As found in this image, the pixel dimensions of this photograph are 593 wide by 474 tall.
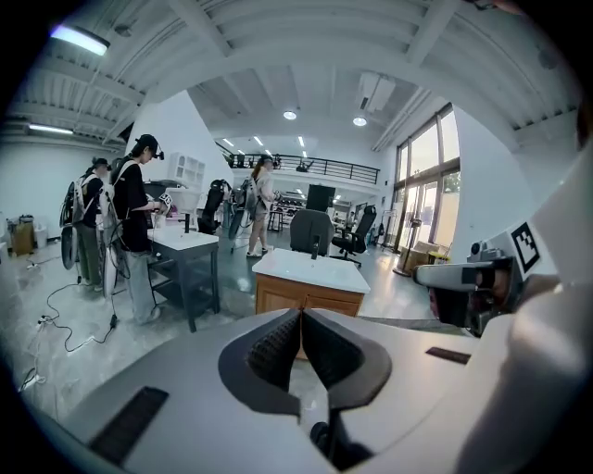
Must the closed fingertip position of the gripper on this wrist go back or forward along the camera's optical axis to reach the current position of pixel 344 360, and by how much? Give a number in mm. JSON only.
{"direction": "back", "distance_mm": 47}

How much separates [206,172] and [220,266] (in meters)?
3.462

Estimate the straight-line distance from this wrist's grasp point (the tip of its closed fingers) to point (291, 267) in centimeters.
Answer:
72.4

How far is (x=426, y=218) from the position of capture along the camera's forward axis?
9.907ft

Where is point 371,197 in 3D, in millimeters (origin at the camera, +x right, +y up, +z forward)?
(3539, 2076, 6201)

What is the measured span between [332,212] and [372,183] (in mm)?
5423

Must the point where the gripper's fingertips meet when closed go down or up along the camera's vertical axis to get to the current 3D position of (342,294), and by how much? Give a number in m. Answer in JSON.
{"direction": "down", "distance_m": 0.229}

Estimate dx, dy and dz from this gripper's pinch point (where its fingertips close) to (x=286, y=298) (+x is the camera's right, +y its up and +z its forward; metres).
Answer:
(-0.070, -0.265, 0.618)

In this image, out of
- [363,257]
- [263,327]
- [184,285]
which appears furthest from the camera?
[363,257]

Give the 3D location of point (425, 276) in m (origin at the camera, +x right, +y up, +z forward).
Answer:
(0.154, -0.044, 0.132)

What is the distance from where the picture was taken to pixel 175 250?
75.1 cm

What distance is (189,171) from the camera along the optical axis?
9.526ft

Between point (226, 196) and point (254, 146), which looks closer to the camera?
point (226, 196)

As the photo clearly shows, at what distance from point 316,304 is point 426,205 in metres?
4.418

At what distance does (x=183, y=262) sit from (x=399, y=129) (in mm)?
6790

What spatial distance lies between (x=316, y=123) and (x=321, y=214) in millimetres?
6545

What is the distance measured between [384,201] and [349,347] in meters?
6.466

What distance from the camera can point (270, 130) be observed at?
18.310 feet

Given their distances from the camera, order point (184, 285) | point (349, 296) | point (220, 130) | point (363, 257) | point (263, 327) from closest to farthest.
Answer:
point (263, 327) → point (349, 296) → point (184, 285) → point (363, 257) → point (220, 130)

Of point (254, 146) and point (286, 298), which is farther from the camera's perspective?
point (254, 146)

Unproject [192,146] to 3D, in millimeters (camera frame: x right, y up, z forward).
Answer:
(-2782, 2469, 2754)

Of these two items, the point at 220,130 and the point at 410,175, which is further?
the point at 220,130

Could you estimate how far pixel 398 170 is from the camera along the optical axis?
15.308ft

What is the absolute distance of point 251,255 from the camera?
226.9 cm

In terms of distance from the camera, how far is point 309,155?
615.8 cm

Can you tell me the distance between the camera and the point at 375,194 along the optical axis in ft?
19.263

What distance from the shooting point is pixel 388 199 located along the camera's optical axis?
16.285ft
